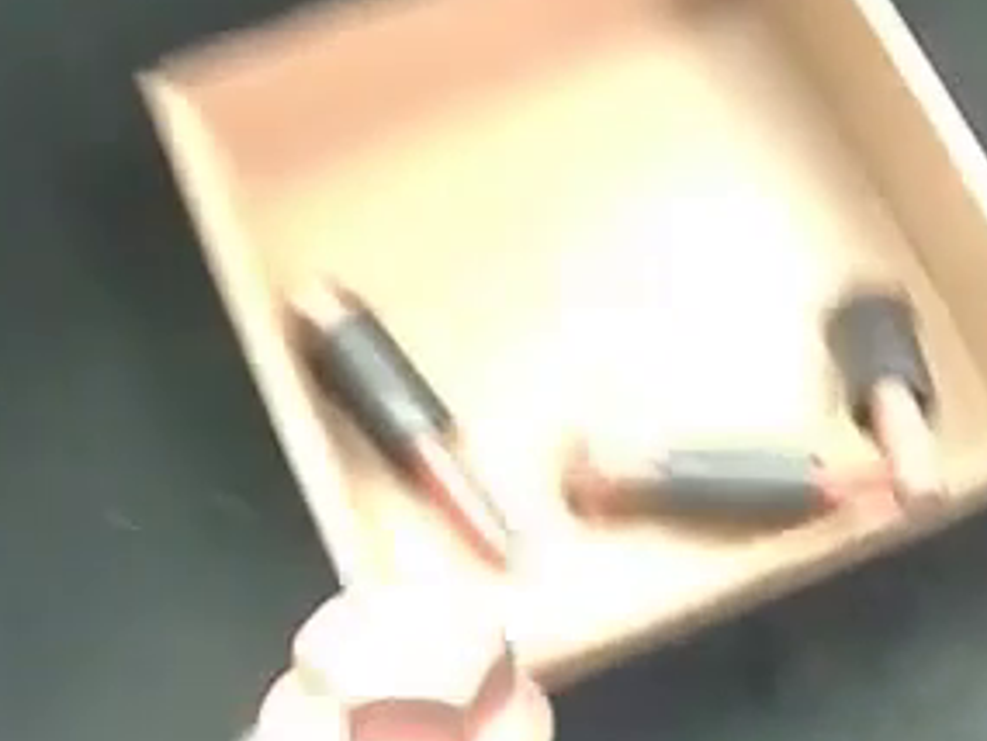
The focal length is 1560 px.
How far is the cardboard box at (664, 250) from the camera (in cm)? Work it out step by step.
Actual size ≈ 16.4 cm
Edge pixels: (271, 409), (968, 128)
Apparent size = √((968 − 271)² + (409 − 128)²) = 752 px
Distance = focal length × actual size / apparent size = 1560 × 16.4 / 752 = 34.0 cm
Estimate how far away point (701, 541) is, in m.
0.344
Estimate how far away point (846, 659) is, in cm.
33.5
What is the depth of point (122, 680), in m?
0.347
